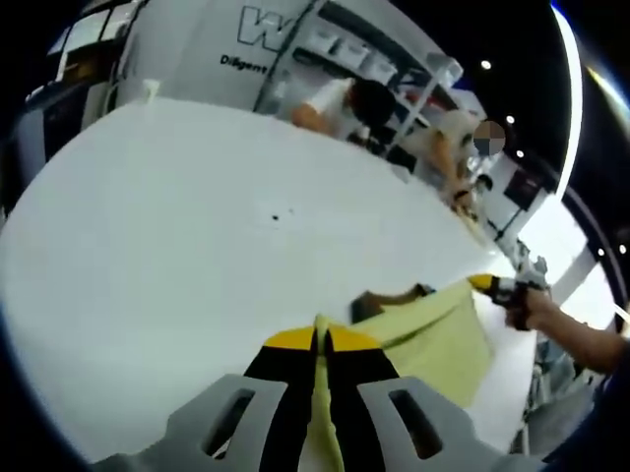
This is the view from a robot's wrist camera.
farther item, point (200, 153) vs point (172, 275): Point (200, 153).
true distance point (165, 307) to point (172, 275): 33 millimetres.
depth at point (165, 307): 136 millimetres.
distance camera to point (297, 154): 504 millimetres.
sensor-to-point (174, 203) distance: 217 millimetres.
